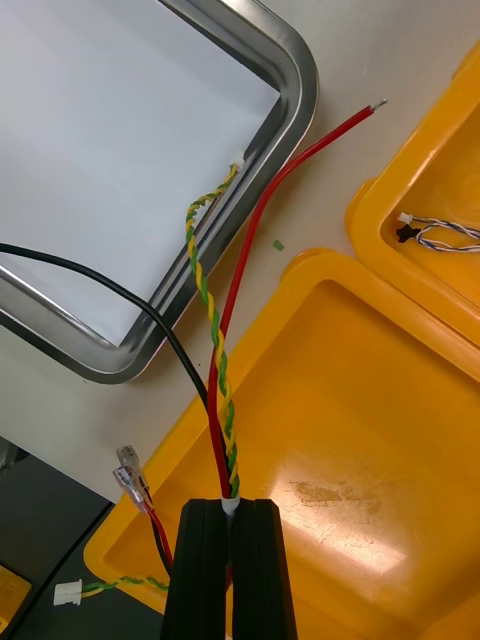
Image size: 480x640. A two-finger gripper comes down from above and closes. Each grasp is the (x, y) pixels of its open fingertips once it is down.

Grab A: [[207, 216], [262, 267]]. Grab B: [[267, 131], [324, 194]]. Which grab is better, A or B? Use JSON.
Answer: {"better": "B", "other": "off_balance"}

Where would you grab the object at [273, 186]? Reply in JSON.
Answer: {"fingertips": [[281, 143], [313, 181]]}

